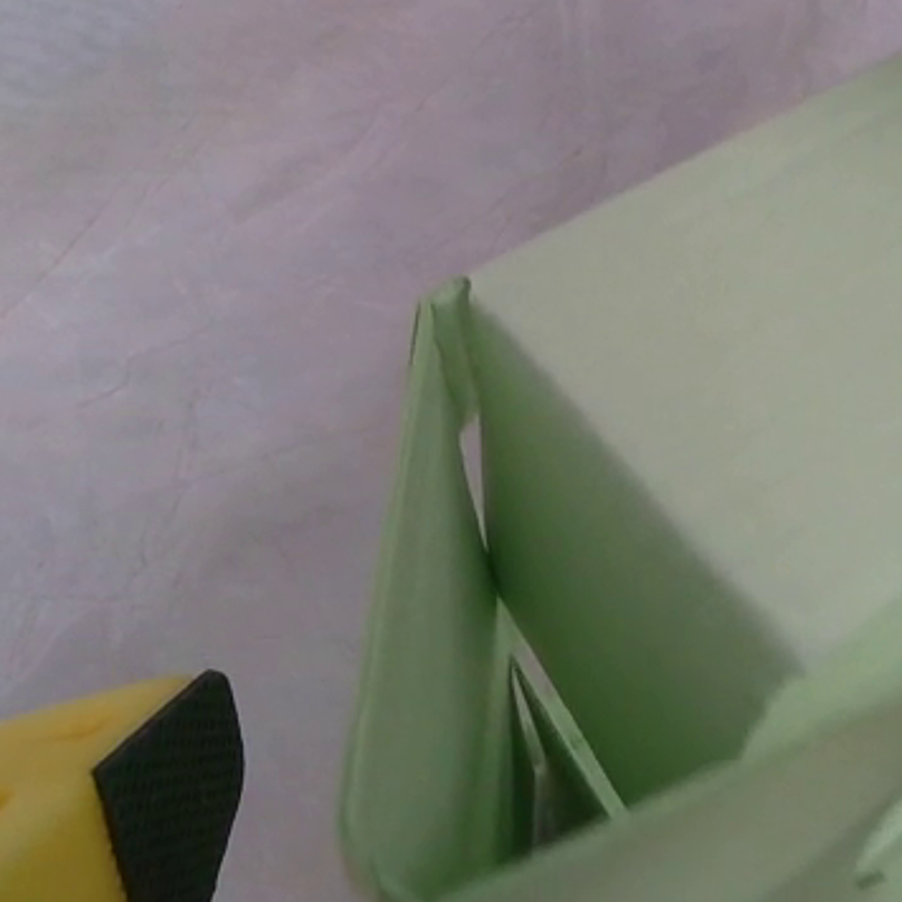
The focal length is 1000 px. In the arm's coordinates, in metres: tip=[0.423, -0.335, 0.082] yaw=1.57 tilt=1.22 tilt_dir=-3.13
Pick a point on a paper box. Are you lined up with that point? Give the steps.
Paper box: at (786, 399)
Where the gripper would land if lowered vertically: (597, 734)
Offset right in the picture: about 0.015 m
Offset up in the picture: about 0.007 m
Picture right, in the arm's axes = (cos(yaw), sin(yaw)) = (cos(1.57), sin(1.57)) = (0.001, 1.000)
Picture up, in the arm's axes = (-sin(yaw), cos(yaw)) = (-1.000, 0.001)
Move = offset right * picture right + offset up * picture up = 0.015 * (0.001, 1.000) + 0.007 * (-1.000, 0.001) = (-0.007, 0.015) m
Goal = tip + move = (0.423, -0.335) + (-0.007, 0.015) = (0.416, -0.320) m
Length of the move = sqrt((-0.007)^2 + 0.015^2) = 0.017 m
Lined up (within 0.02 m)? 0.017 < 0.02, so yes
